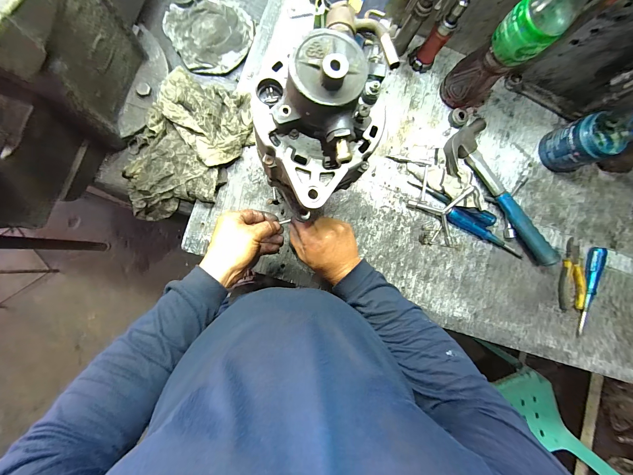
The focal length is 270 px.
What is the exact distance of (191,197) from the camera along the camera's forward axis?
0.481 m

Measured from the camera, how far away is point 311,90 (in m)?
0.212

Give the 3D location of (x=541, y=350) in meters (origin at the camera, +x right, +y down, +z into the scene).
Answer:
(0.482, 0.241, 0.575)

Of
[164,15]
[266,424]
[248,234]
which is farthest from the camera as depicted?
[164,15]

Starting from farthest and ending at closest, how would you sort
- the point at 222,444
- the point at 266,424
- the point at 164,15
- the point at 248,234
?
the point at 164,15 → the point at 248,234 → the point at 266,424 → the point at 222,444

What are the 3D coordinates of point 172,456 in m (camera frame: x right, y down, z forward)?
(-0.089, 0.135, 0.166)

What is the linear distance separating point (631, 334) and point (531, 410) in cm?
72.0

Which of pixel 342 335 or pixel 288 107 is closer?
pixel 288 107

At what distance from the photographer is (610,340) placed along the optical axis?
0.604 meters

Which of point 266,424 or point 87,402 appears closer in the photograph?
point 266,424

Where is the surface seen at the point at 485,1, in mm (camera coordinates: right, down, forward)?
(302, -420, 479)

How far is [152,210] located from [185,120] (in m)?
0.193

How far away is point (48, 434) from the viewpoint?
251mm

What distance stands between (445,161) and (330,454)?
538 mm

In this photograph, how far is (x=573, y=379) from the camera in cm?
112.2

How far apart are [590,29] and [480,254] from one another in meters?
0.433

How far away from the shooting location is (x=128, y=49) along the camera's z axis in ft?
1.447

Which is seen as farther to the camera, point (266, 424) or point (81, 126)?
point (81, 126)

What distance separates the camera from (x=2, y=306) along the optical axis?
1.118 meters

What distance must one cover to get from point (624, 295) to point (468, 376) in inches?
22.83

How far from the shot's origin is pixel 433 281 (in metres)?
0.549

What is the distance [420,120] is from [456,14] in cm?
17.2

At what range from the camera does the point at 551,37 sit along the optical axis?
39.6cm
